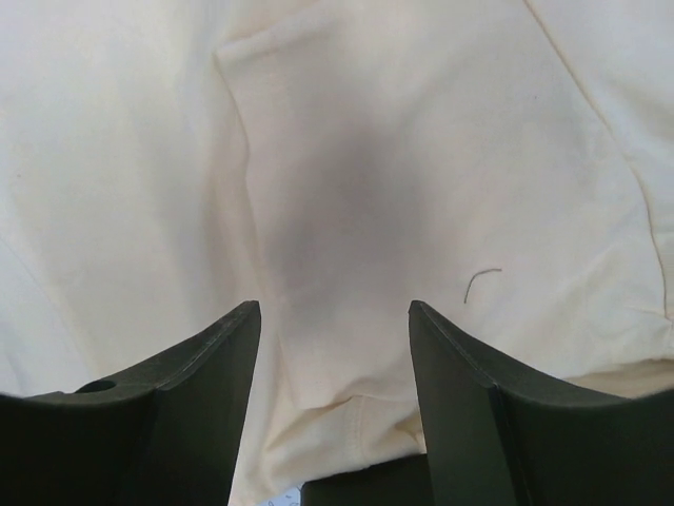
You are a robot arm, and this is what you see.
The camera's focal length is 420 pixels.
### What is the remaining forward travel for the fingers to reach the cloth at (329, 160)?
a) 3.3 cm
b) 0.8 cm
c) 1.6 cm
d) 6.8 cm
d

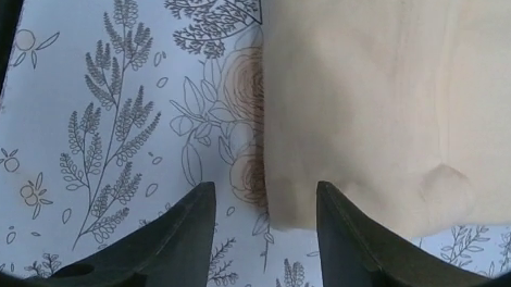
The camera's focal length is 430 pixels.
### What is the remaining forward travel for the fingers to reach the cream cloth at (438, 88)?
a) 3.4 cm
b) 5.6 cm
b

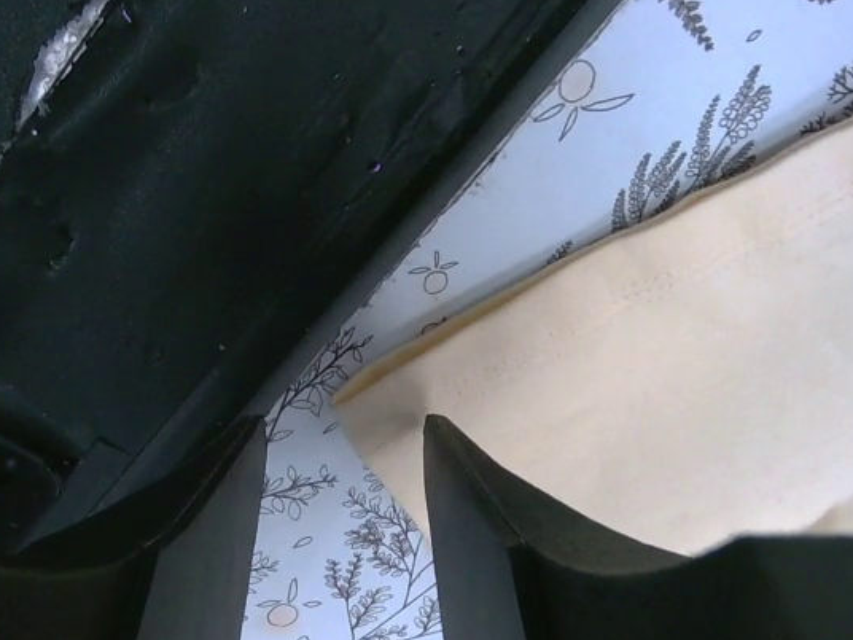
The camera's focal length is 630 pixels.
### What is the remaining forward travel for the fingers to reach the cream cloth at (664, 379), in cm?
2.1 cm

